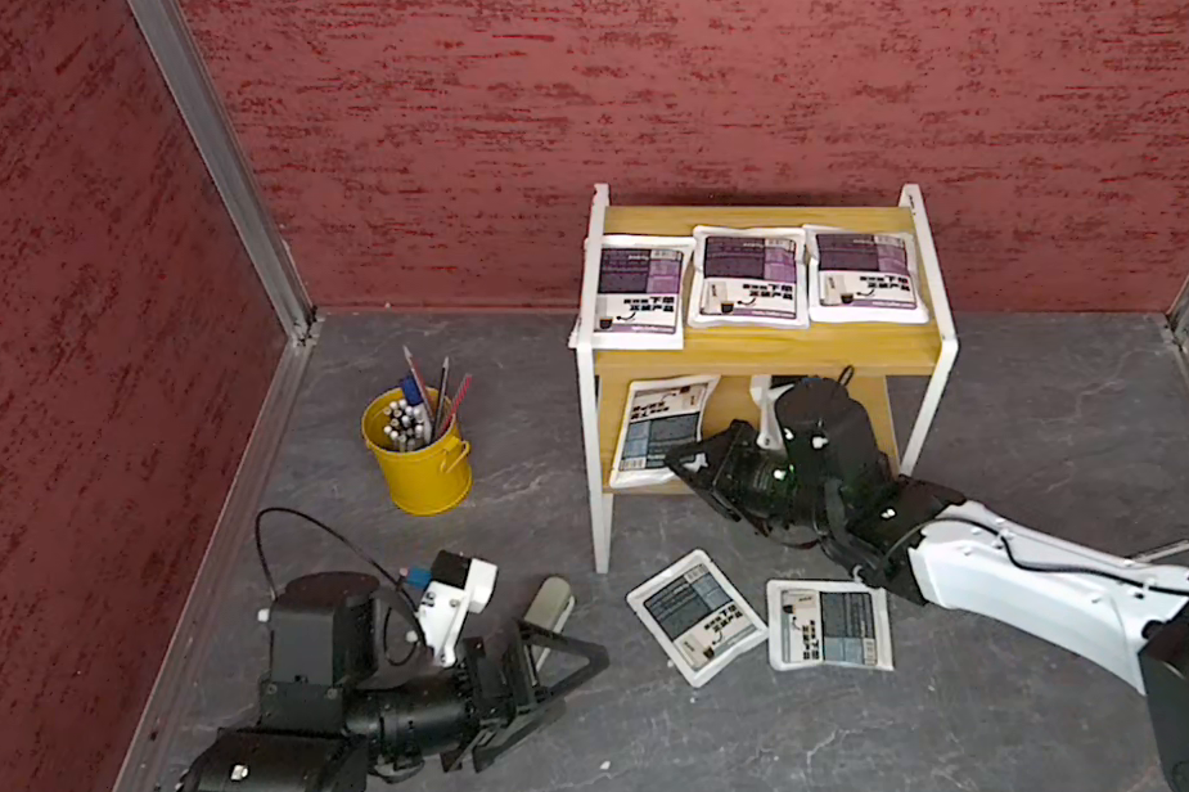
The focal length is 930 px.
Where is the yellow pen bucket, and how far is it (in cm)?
(436, 477), 99.7 cm
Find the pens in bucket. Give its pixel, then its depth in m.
(408, 421), 0.902 m
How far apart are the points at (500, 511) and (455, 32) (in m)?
0.51
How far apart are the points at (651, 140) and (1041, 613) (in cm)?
70.9
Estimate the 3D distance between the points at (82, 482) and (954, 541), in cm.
76.3
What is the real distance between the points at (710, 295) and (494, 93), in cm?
42.3
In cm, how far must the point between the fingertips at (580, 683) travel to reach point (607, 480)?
21.0
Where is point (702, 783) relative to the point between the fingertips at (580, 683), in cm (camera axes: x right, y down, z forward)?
9.2, 13.8, 15.2
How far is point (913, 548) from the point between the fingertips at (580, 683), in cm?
27.1
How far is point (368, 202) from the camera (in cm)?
113.7
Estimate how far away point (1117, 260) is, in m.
1.21
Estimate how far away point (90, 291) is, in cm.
85.4
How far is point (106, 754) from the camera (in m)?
0.88
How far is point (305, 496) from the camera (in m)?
1.05
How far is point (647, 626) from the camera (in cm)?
95.1
